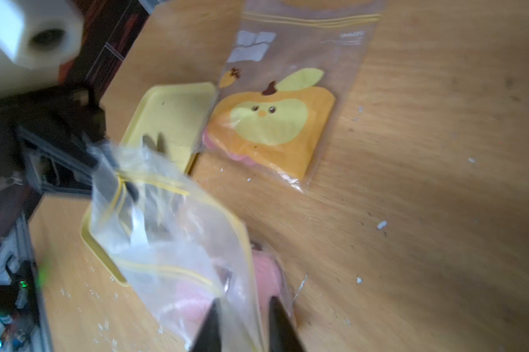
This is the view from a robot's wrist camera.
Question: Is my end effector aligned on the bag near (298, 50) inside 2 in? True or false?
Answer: false

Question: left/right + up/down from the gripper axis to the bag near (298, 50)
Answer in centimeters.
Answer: 7.0 cm to the right and 11.2 cm up

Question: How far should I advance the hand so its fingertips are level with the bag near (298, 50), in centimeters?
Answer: approximately 24.5 cm

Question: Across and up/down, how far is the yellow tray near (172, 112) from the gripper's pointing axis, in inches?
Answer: 5.0 in to the left and 1.2 in up

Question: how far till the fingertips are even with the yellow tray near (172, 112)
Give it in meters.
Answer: approximately 0.337 m

